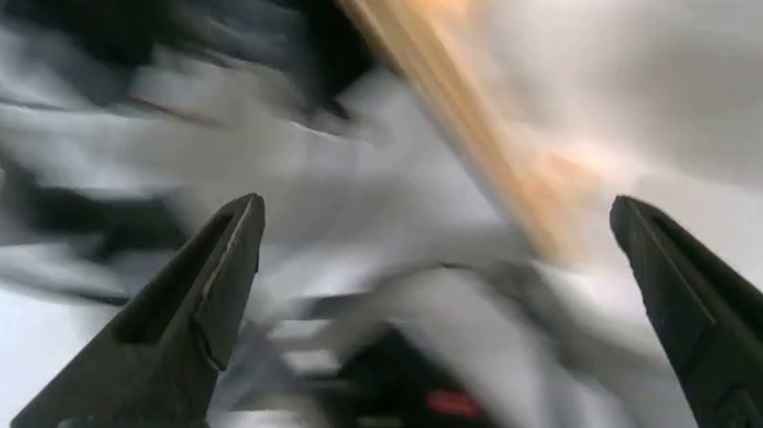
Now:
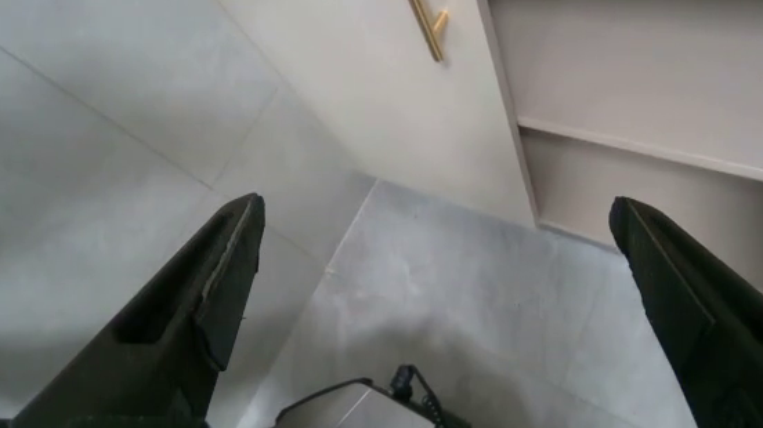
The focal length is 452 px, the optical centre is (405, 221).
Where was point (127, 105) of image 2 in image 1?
out of view
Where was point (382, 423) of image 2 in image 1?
[472, 328]
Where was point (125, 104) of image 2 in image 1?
out of view
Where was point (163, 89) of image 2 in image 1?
out of view
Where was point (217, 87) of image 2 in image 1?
out of view
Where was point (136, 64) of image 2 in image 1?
out of view
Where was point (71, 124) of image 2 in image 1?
out of view
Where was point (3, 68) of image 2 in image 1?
out of view
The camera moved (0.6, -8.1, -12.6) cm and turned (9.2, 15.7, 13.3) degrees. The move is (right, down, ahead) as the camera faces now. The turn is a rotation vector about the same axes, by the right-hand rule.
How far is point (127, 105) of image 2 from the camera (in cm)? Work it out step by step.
Same point in image 1: out of view, so can't triangulate
Depth ≈ 61.6 cm
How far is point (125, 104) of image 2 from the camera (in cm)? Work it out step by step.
Same point in image 1: out of view, so can't triangulate
Depth ≈ 61.3 cm
